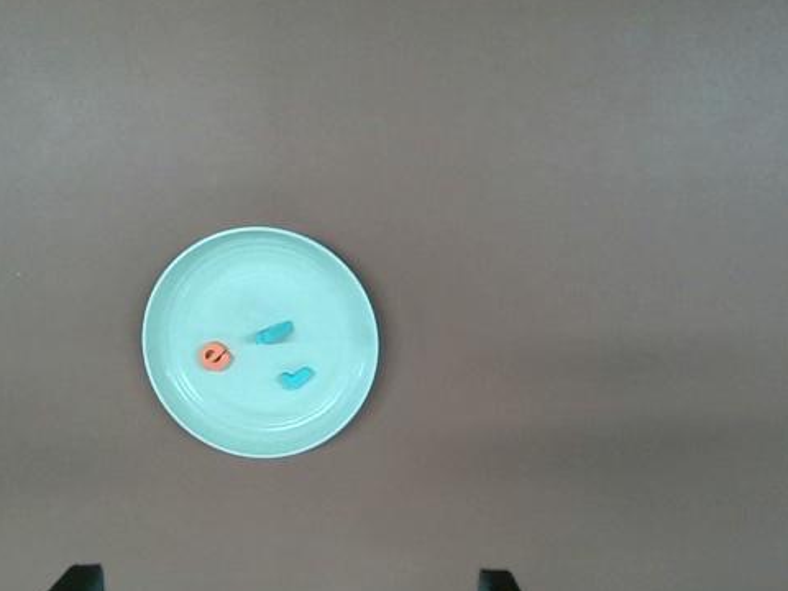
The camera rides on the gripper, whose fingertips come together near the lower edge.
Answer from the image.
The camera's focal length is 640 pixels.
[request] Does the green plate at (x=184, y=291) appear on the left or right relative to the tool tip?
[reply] Left.
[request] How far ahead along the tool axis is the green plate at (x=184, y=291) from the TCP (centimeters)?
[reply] 38.7 cm.
